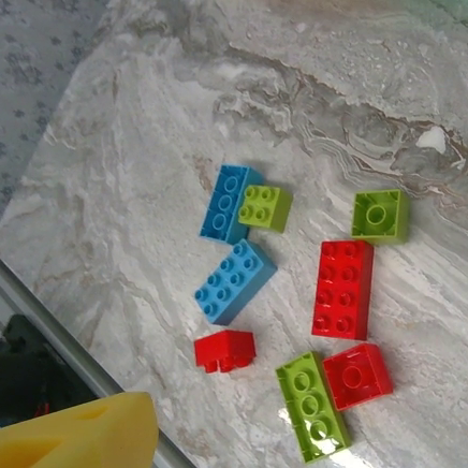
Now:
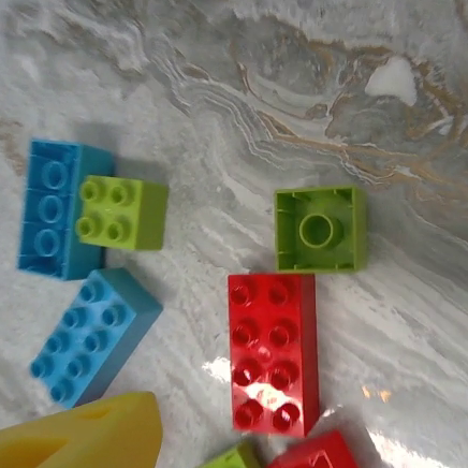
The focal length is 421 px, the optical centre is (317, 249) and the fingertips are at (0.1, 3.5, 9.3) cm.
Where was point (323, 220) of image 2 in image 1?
[381, 209]
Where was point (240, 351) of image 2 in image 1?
[322, 284]
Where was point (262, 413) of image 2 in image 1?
[330, 322]
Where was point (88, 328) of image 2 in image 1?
[234, 271]
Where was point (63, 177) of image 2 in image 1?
[235, 185]
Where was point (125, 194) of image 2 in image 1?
[269, 195]
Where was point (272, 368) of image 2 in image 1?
[339, 295]
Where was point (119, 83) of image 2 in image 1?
[273, 138]
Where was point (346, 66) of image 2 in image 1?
[406, 130]
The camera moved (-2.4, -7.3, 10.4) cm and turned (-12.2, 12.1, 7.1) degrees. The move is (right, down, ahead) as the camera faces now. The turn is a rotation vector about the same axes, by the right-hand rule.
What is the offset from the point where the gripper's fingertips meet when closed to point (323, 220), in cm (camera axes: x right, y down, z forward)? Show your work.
Same point in image 1: (381, 209)
Lens distortion: small
Corrected for the turn = (381, 209) rotated by (12.2, -12.1, -7.1) degrees = (281, 113)
Disparity in y = 113 - 220 = -107 px
Pixels from centre = 113 - 249 = -136 px
Depth = (focal length * move down - pixels from centre * move ahead) / disparity = (421 * (-7.3) - (-136) * 10.4) / (-107) = (-3073.3 - (-1414.4)) / (-107) = -1658.9 / (-107) = 15.5 cm
Right of the camera = (x - centre x) * depth / focal length = (323 - 317) * 15.5 / 421 = 0.2 cm
Down from the camera = (y - centre y) * depth / focal length = (220 - 249) * 15.5 / 421 = -1.1 cm
From the fingertips = (right, down, depth) - fingertips = (0.2, -1.1, 15.5) - (0.1, 3.5, 9.3) = (0.1, -4.6, 6.2) cm
Would closing now pinch that exact spot? no
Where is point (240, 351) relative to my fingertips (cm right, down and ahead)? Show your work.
Same point in image 1: (322, 284)
Lens distortion: small
Corrected for the turn = (322, 284) rotated by (12.2, -12.1, -7.1) degrees = (230, 198)
Disparity in y = 198 - 351 = -153 px
Pixels from centre = 198 - 249 = -51 px
Depth = (focal length * move down - pixels from centre * move ahead) / disparity = (421 * (-7.3) - (-51) * 10.4) / (-153) = (-3073.3 - (-530.4)) / (-153) = -2542.9 / (-153) = 16.6 cm
Right of the camera = (x - centre x) * depth / focal length = (240 - 317) * 16.6 / 421 = -3.0 cm
Down from the camera = (y - centre y) * depth / focal length = (351 - 249) * 16.6 / 421 = 4.0 cm
From the fingertips = (right, down, depth) - fingertips = (-3.0, 4.0, 16.6) - (0.1, 3.5, 9.3) = (-3.1, 0.5, 7.3) cm
Would closing now pinch that exact spot? no
